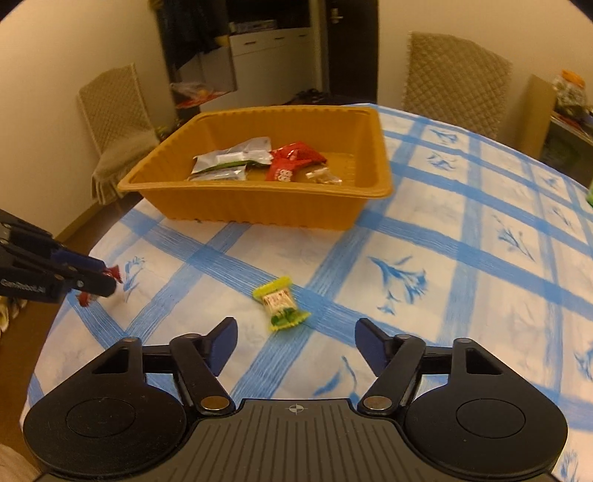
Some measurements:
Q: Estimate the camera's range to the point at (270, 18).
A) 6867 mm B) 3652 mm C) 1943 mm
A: C)
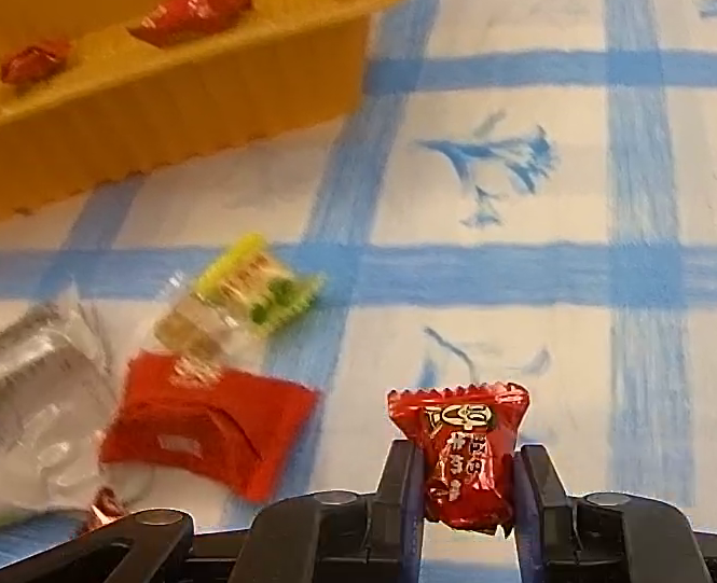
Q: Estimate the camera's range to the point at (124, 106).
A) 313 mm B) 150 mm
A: A)
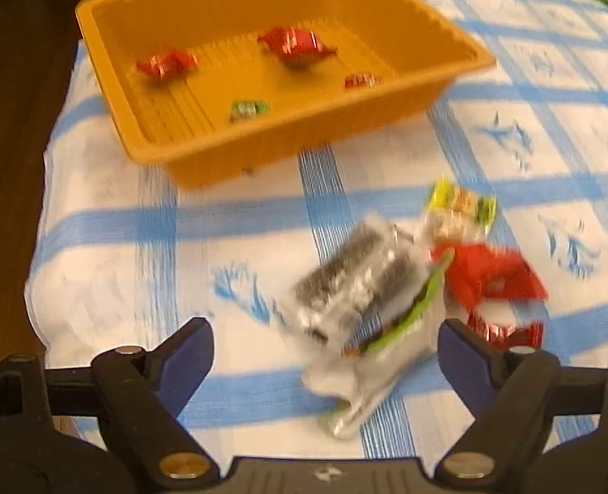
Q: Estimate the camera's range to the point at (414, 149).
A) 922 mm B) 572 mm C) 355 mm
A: C)
